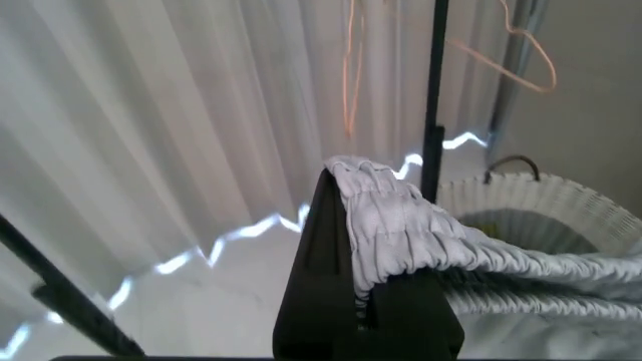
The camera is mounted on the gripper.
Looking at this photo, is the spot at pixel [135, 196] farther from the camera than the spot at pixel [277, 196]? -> No.
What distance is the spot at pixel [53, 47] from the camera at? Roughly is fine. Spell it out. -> Eighty-six centimetres.
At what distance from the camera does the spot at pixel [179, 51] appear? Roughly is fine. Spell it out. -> One hundred centimetres.
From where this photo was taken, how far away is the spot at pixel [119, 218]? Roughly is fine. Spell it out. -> One hundred twenty-three centimetres.
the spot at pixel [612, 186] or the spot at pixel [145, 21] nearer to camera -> The spot at pixel [145, 21].
